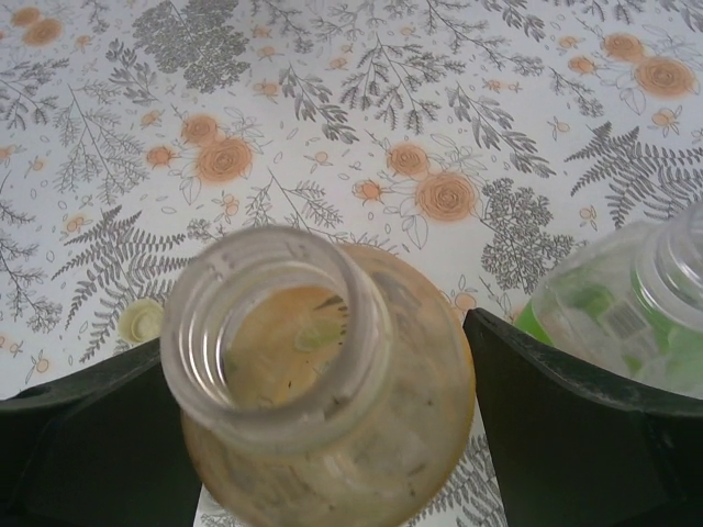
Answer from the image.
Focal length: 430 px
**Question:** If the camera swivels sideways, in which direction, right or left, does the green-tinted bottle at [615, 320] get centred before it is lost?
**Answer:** Right.

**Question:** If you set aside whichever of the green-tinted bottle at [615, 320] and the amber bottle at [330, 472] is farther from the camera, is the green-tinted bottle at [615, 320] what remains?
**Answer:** No.

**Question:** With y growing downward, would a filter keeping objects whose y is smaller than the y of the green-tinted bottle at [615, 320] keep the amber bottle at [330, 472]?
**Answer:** No.

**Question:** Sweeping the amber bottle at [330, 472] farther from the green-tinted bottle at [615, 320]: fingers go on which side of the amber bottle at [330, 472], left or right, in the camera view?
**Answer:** Right.

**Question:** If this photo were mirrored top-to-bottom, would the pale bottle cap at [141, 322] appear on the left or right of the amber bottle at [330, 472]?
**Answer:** Left.

